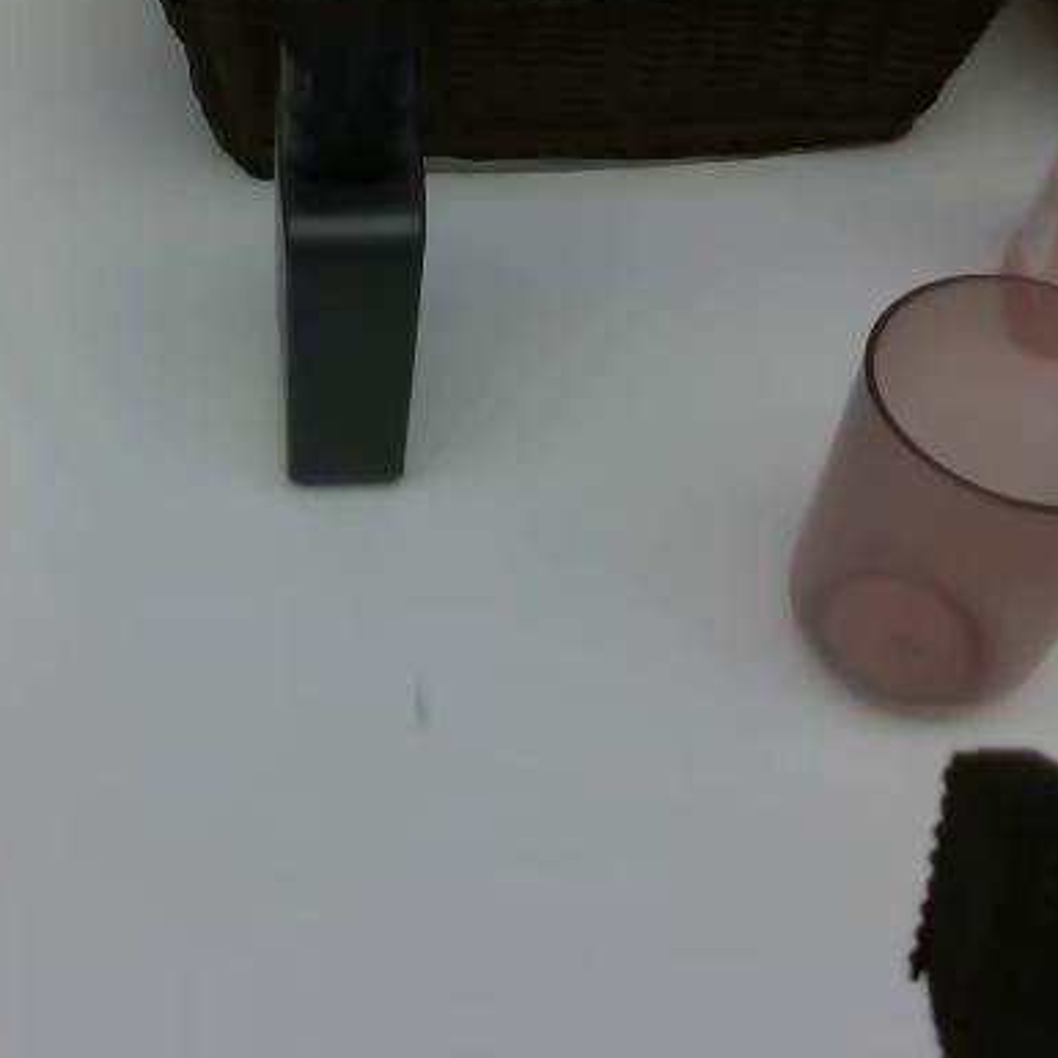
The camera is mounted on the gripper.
breadth of the dark green pump bottle at column 347, row 303: 3.3 cm
farther target (the dark green pump bottle at column 347, row 303, the deep dark brown basket at column 594, row 15): the deep dark brown basket
